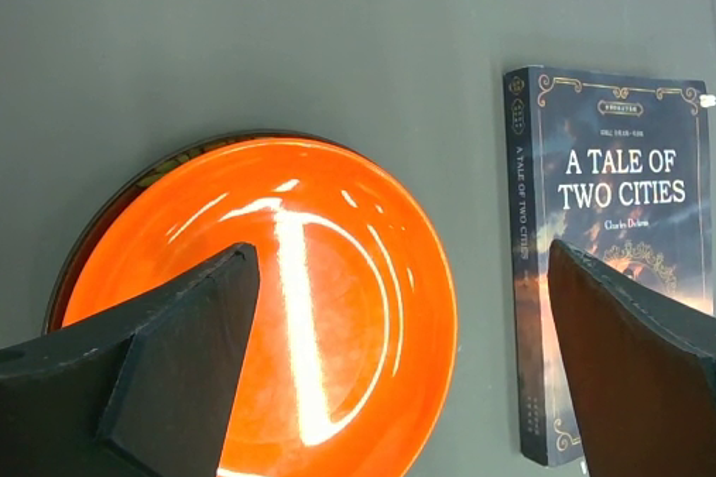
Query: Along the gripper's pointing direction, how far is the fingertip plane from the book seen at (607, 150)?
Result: 13.8 cm forward.
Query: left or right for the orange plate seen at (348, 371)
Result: Looks like left.
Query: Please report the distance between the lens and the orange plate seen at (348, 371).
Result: Somewhere near 23.9 cm.
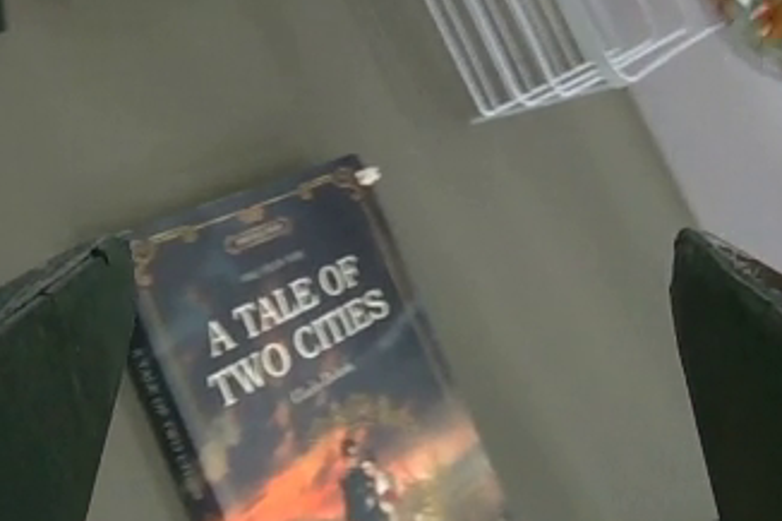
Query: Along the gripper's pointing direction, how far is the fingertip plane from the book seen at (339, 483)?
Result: 5.6 cm forward.
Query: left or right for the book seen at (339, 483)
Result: Looks like left.
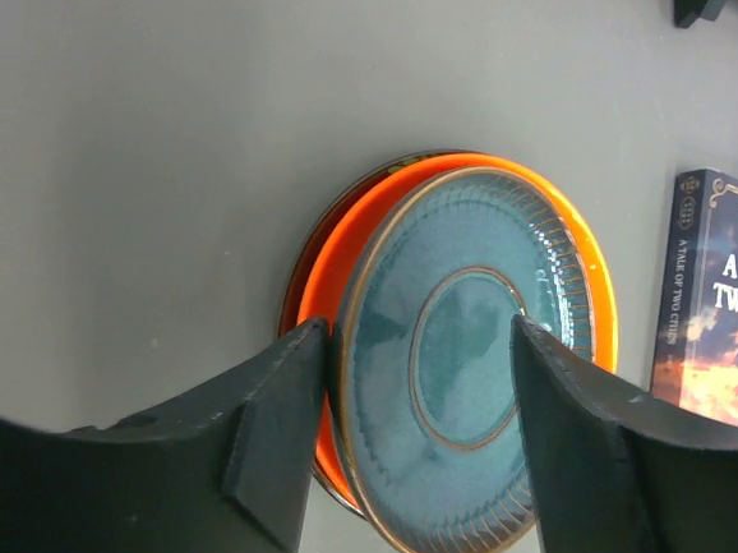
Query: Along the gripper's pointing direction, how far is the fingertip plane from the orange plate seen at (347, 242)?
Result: 3.5 cm forward.
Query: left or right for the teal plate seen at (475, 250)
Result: Looks like right.
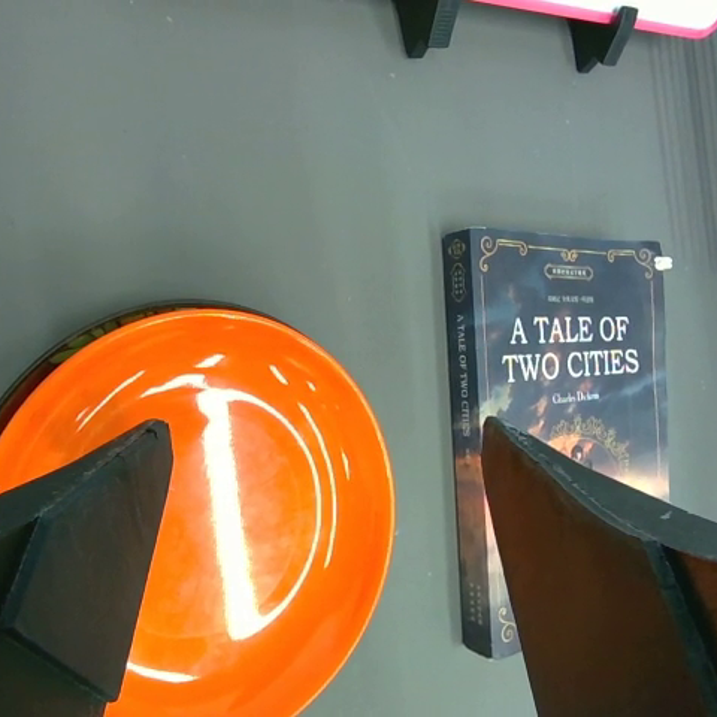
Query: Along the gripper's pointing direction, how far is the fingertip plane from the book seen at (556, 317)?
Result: 13.5 cm forward.
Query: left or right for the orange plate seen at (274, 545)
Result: Looks like left.
